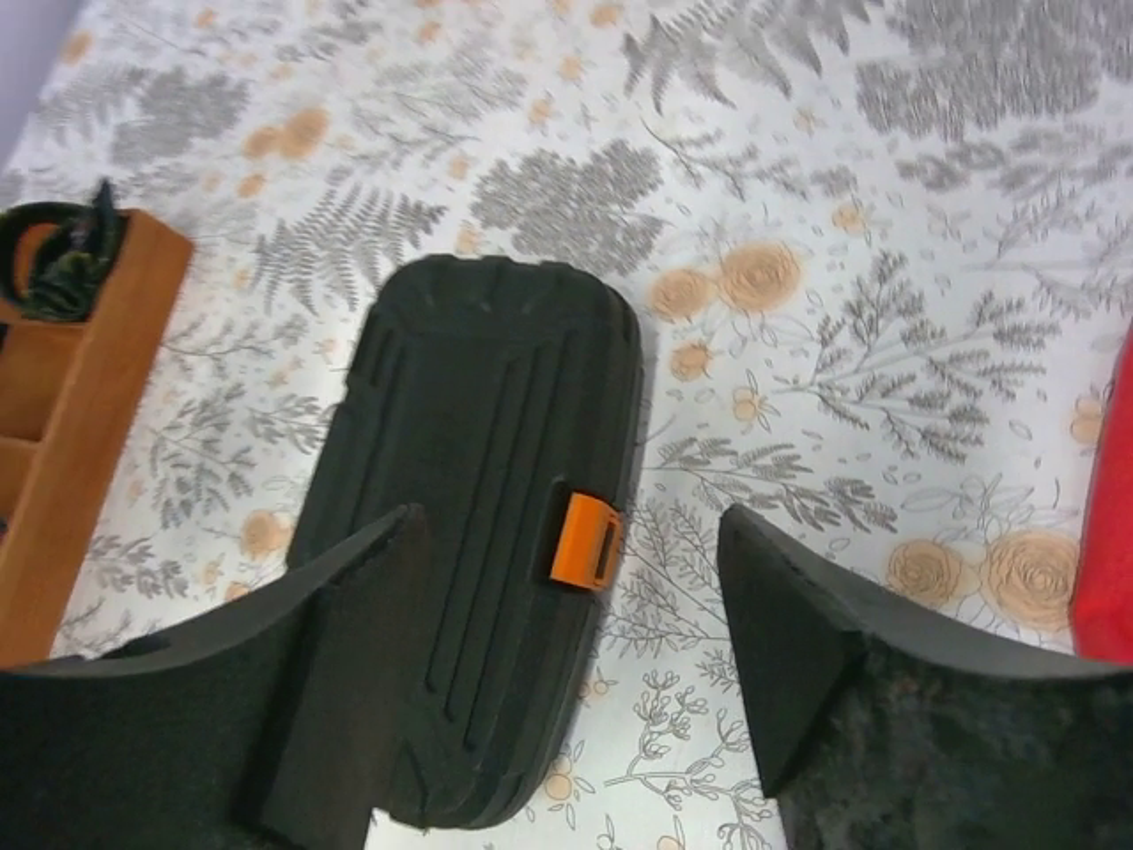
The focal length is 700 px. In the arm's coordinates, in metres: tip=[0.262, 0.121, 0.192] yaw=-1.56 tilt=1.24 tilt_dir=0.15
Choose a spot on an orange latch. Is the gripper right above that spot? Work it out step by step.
Orange latch: pixel (588, 549)
Spot straight below the gripper: (721, 602)
Offset right in the picture ≈ -0.044 m
Offset up in the picture ≈ 0.017 m
Picture right, in the arm's axes = (cos(yaw), sin(yaw)) = (cos(-1.56), sin(-1.56)) = (0.011, -1.000)
Picture up, in the arm's axes = (-sin(yaw), cos(yaw)) = (1.000, 0.011)
Move = offset right · picture right + offset up · picture up = -0.044 · (0.011, -1.000) + 0.017 · (1.000, 0.011) = (0.017, 0.044) m
New position = tip + move = (0.262, 0.121) + (0.017, 0.044) = (0.279, 0.165) m
Distance to move = √(0.017² + 0.044²) = 0.047 m
Lined up (within 0.02 m)? 0.047 ≥ 0.02, so no
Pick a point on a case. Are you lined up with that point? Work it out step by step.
Case: pixel (489, 406)
Spot straight below the gripper: (721, 602)
Offset right in the picture ≈ -0.083 m
Offset up in the picture ≈ 0.079 m
Picture right, in the arm's axes = (cos(yaw), sin(yaw)) = (cos(-1.56), sin(-1.56)) = (0.011, -1.000)
Picture up, in the arm's axes = (-sin(yaw), cos(yaw)) = (1.000, 0.011)
Move = offset right · picture right + offset up · picture up = -0.083 · (0.011, -1.000) + 0.079 · (1.000, 0.011) = (0.078, 0.084) m
New position = tip + move = (0.262, 0.121) + (0.078, 0.084) = (0.340, 0.205) m
Distance to move = √(0.078² + 0.084²) = 0.115 m
Lined up (within 0.02 m)? 0.115 ≥ 0.02, so no
